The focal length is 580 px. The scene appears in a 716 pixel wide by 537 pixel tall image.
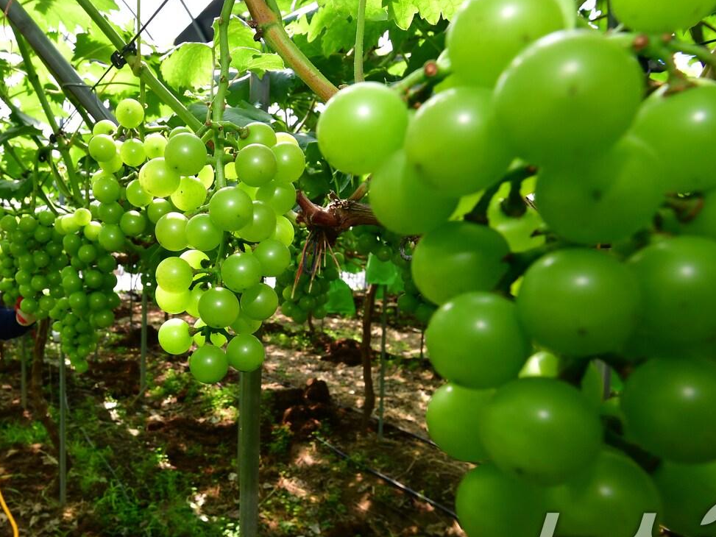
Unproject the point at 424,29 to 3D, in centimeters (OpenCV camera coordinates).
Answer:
(21, -76, 189)

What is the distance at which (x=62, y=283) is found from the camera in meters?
1.89

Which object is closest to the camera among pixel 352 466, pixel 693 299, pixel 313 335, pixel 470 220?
pixel 693 299

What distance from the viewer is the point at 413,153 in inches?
16.7

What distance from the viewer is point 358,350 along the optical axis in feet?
32.4

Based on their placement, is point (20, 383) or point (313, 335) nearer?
point (20, 383)

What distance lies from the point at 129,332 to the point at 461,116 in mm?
10116

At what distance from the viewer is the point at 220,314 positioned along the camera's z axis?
921mm

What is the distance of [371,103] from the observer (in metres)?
0.47

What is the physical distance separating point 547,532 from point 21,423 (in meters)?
6.91

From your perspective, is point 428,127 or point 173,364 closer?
point 428,127

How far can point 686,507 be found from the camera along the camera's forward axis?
0.49 metres

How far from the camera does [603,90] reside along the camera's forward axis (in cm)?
37

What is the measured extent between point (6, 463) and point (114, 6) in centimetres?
461

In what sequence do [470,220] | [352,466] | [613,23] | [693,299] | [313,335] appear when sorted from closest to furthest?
[693,299]
[470,220]
[613,23]
[352,466]
[313,335]

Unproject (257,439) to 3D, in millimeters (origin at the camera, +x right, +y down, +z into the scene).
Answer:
(-286, 481, 1616)

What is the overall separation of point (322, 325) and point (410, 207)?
10942mm

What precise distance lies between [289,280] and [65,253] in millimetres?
1031

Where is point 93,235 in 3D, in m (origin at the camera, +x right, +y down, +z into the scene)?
(-0.80, -0.10, 1.69)

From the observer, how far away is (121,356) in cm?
854

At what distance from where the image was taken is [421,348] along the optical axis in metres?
10.6

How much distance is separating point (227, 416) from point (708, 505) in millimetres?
6319

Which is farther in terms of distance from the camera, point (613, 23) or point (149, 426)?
point (149, 426)
